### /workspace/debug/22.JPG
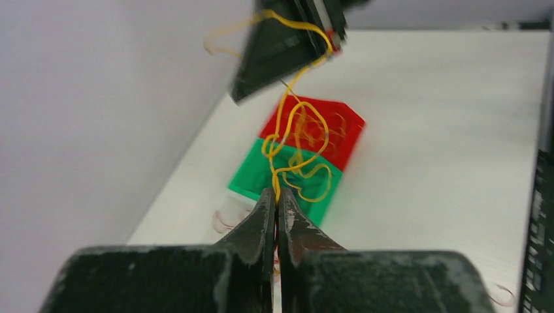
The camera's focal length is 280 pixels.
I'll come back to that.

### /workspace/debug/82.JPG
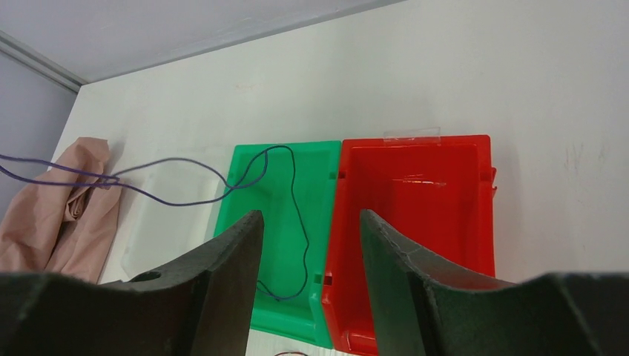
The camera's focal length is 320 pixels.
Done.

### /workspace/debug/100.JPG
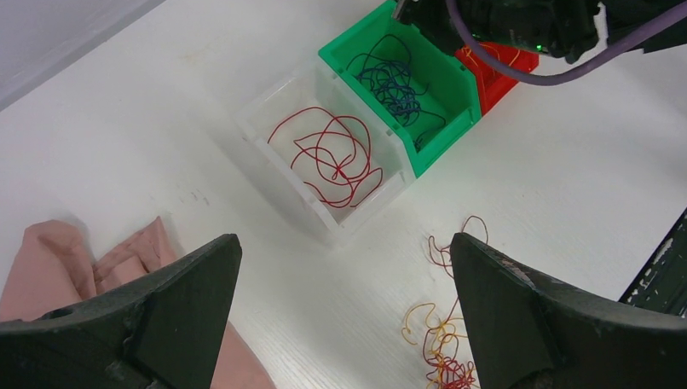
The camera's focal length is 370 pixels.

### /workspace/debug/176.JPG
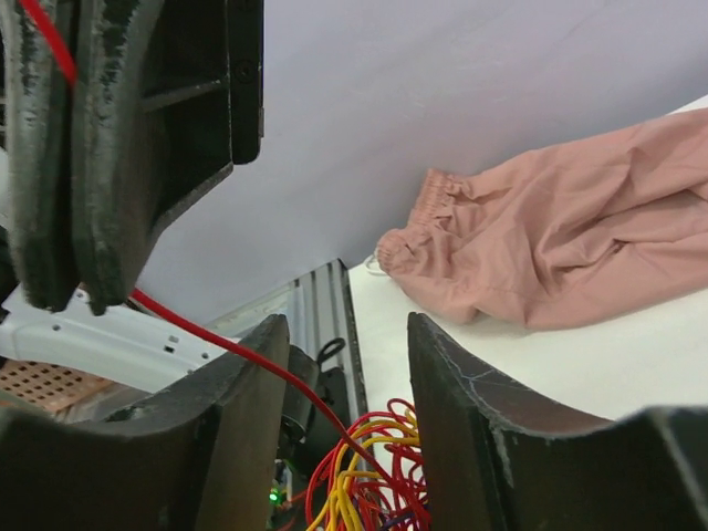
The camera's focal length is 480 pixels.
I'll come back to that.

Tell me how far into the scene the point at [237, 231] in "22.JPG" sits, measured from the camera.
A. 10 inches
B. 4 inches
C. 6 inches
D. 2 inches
B.
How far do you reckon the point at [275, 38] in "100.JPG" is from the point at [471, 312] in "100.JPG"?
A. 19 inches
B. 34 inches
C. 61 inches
A.
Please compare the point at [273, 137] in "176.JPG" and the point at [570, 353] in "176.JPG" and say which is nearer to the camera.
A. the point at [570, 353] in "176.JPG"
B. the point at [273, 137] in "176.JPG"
A.
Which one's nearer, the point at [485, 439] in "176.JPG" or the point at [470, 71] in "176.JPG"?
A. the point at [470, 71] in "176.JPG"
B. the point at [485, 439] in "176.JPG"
B.
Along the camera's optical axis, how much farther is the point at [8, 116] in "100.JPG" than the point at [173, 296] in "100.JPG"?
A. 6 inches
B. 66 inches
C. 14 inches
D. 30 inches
C.
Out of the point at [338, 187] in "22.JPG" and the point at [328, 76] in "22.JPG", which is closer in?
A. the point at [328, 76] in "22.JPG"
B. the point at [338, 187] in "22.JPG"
B.
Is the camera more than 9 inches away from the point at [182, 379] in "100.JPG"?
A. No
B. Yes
A.
